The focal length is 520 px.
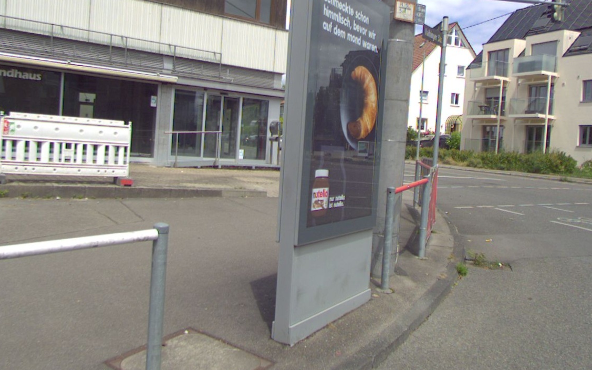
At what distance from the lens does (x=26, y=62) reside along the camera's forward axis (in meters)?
12.5

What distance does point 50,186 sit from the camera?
8275 millimetres

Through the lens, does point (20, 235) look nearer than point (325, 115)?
No

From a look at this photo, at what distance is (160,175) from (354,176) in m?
7.74

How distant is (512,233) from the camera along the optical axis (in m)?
8.92

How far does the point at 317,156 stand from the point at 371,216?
1.87 metres

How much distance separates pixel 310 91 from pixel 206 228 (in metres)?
3.92

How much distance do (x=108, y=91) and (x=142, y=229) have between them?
50.7ft

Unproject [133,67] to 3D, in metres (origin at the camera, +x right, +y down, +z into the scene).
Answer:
(-4.46, -3.09, 13.88)

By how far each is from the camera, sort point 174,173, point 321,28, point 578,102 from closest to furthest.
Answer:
point 321,28 → point 174,173 → point 578,102

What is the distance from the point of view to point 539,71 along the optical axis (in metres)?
35.4

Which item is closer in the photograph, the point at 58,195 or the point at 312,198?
the point at 312,198

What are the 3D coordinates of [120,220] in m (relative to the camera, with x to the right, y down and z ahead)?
(-2.44, 0.47, 7.11)

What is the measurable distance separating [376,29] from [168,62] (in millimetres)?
11497

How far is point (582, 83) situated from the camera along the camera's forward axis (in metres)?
33.9

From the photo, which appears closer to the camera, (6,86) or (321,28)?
(321,28)

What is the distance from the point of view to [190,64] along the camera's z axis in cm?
1522

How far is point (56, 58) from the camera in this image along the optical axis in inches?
499

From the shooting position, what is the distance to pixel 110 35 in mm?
13630

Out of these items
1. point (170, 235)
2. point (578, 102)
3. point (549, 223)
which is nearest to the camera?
point (170, 235)

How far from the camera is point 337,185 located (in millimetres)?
4066

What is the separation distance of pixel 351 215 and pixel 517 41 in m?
38.7

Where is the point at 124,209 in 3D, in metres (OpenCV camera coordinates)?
(-2.61, 0.37, 7.79)
